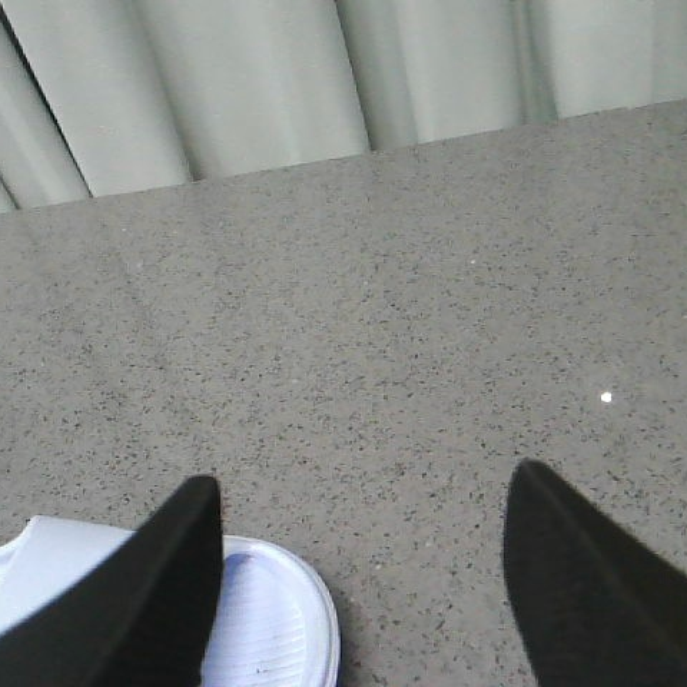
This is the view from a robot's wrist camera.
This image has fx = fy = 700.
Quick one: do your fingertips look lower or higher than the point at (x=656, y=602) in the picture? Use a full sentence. The fingertips are higher in the picture.
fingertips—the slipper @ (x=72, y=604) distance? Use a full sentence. The separation between the fingertips and the slipper @ (x=72, y=604) measures 5 cm.
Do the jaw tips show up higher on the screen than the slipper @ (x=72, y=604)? Yes.
